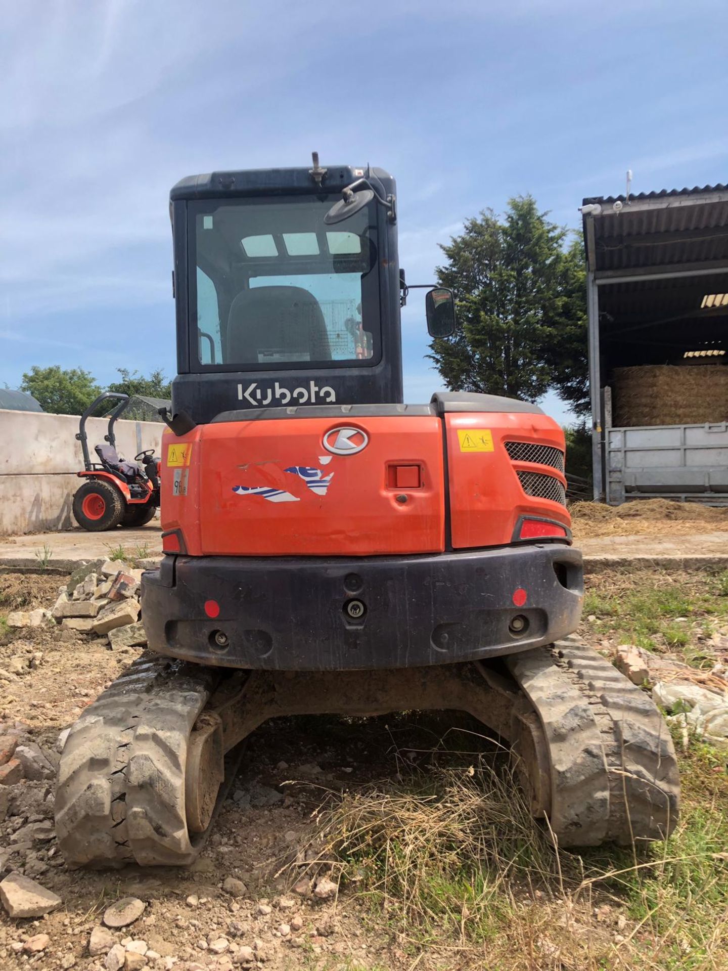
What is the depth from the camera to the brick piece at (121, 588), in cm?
630.9
